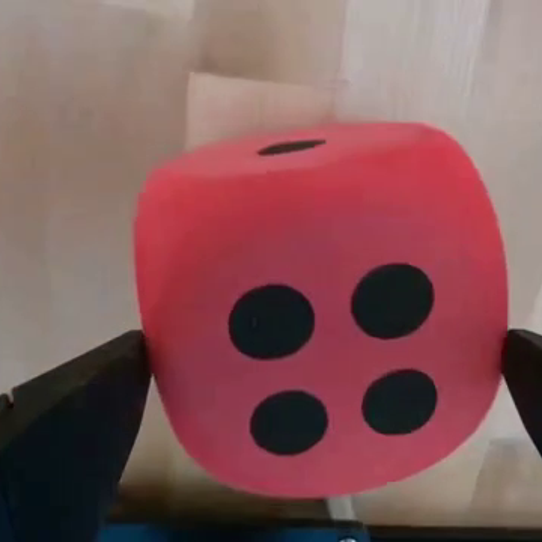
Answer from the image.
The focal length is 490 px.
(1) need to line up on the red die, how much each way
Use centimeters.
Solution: left: 0.4 and up: 2.0
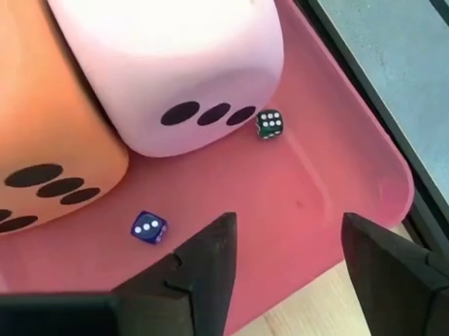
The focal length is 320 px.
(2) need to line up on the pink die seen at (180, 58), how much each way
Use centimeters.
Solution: left: 4.2 and up: 5.5
